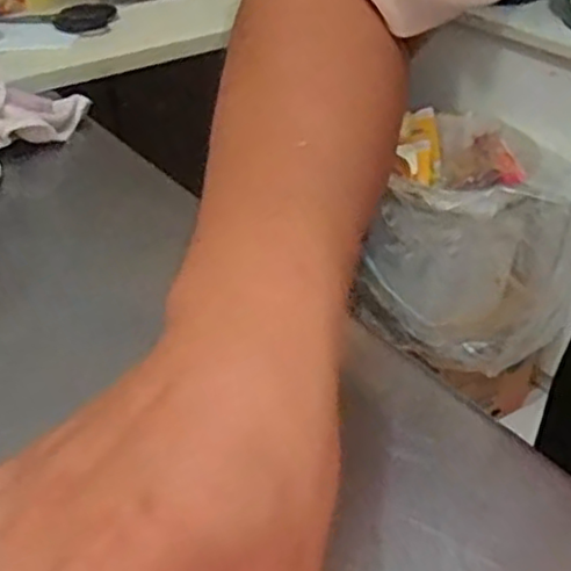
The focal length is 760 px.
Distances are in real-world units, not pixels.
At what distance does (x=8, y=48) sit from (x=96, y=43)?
78 mm

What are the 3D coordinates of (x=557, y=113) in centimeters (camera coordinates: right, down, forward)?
(35.7, -22.9, 102.2)

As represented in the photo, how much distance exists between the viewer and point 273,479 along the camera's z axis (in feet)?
0.61

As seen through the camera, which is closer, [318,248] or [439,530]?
[318,248]

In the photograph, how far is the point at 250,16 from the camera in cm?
30.4

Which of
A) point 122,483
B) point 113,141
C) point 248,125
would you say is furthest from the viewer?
point 113,141

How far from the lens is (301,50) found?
28.1 cm

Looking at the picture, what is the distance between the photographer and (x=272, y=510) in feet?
0.60

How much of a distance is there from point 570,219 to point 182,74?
718 mm

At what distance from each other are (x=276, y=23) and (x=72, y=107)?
0.32 meters

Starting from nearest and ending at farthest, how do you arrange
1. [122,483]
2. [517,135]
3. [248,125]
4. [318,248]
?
[122,483] → [318,248] → [248,125] → [517,135]

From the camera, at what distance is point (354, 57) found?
278 millimetres

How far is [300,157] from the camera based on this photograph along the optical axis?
24.9cm

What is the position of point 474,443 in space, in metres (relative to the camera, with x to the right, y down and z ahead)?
(0.079, 0.067, 0.332)

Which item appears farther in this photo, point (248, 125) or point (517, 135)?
point (517, 135)

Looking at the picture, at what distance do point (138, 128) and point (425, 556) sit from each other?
1.737 feet

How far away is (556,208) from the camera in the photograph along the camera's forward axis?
1.18 meters

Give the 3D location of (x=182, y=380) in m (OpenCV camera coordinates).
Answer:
(-0.027, 0.024, 0.196)

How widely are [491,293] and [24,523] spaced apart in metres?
1.08

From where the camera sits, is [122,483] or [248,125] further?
[248,125]

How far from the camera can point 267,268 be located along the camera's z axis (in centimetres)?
21.7

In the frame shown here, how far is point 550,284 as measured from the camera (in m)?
1.20
